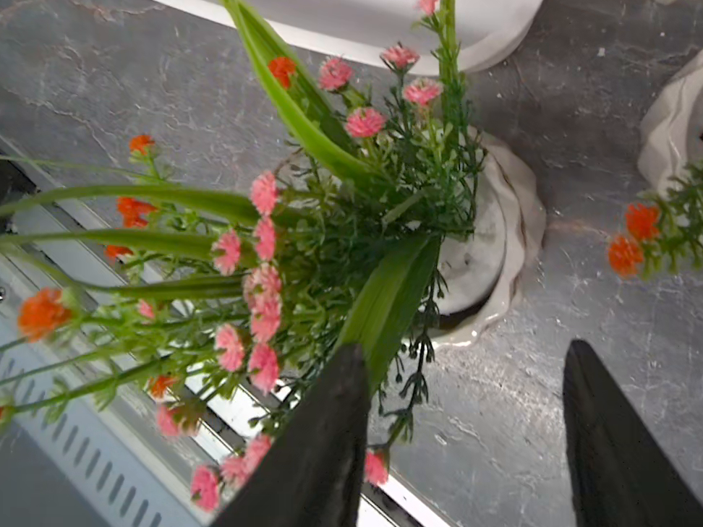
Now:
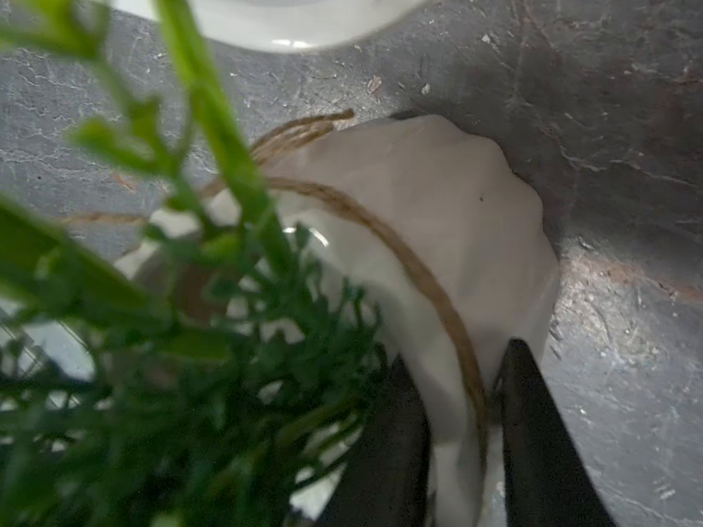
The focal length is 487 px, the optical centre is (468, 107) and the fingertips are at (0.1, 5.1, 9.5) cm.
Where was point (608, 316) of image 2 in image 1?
[572, 254]
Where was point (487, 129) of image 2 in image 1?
[499, 146]
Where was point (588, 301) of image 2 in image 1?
[561, 245]
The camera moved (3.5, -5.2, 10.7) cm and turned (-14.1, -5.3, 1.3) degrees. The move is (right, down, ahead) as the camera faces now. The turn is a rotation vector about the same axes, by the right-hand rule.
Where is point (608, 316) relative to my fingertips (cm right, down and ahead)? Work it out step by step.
Match in image 1: (572, 254)
Lens distortion: small
Without the rotation = (572, 254) rotated by (14.1, 5.3, -1.3) degrees = (617, 129)
Disparity in y = 129 - 316 = -187 px
Pixels from centre = 129 - 107 = 22 px
Depth = (focal length * move down - pixels from centre * move ahead) / disparity = (487 * (-5.2) - 22 * 10.7) / (-187) = (-2532.4 - 235.4) / (-187) = -2767.8 / (-187) = 14.8 cm
Right of the camera: about 4.3 cm
Down from the camera: about 6.0 cm
Offset = (right, down, depth) - fingertips = (4.3, 6.0, 14.8) - (0.1, 5.1, 9.5) = (4.2, 0.9, 5.3) cm
Between the fingers? no
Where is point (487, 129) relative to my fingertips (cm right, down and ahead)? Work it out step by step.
Match in image 1: (499, 146)
Lens distortion: small
Without the rotation = (499, 146) rotated by (14.1, 5.3, -1.3) degrees = (545, 24)
Disparity in y = 24 - 129 = -105 px
Pixels from centre = 24 - 107 = -83 px
Depth = (focal length * move down - pixels from centre * move ahead) / disparity = (487 * (-5.2) - (-83) * 10.7) / (-105) = (-2532.4 - (-888.1)) / (-105) = -1644.3 / (-105) = 15.7 cm
Right of the camera = (x - centre x) * depth / focal length = (487 - 468) * 15.7 / 487 = 0.6 cm
Down from the camera = (y - centre y) * depth / focal length = (129 - 107) * 15.7 / 487 = 0.7 cm
Offset = (right, down, depth) - fingertips = (0.6, 0.7, 15.7) - (0.1, 5.1, 9.5) = (0.5, -4.4, 6.2) cm
Between the fingers? no
